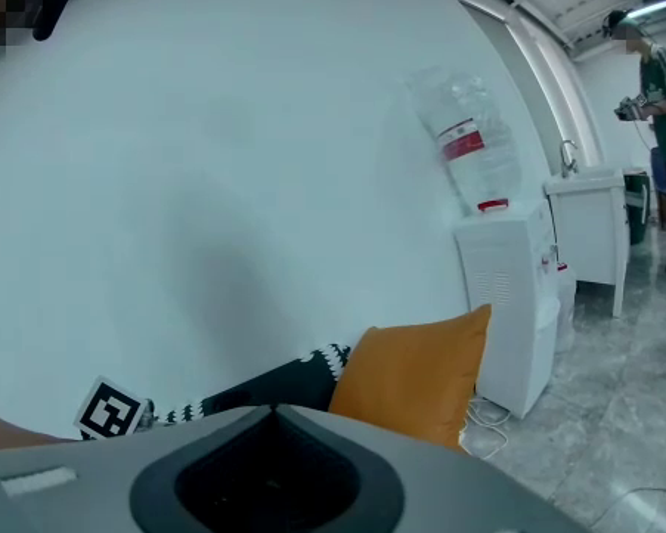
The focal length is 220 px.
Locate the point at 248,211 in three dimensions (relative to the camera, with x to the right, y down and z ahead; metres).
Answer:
(-0.239, -0.166, 0.620)

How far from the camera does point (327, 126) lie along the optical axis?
71.0 cm

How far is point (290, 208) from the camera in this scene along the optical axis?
0.666 metres

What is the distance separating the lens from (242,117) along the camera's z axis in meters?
0.610

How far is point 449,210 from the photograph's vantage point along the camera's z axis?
895 millimetres

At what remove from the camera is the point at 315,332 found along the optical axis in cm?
69.8

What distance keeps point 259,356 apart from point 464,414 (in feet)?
1.831

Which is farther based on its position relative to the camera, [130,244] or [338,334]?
[338,334]

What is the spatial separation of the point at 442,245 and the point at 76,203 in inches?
51.11

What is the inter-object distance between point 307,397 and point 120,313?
2.109ft

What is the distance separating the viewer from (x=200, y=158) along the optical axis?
0.566 m

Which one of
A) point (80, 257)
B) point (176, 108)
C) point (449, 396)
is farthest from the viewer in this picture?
point (176, 108)

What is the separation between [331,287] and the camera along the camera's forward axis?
28.16 inches

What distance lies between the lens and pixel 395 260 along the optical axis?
80.1cm

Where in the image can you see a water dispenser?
[516, 297]

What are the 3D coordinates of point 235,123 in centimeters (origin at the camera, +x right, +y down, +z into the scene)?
(-27.4, -45.6, 60.3)

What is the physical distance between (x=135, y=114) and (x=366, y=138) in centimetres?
77.2

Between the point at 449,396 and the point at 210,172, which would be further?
the point at 210,172
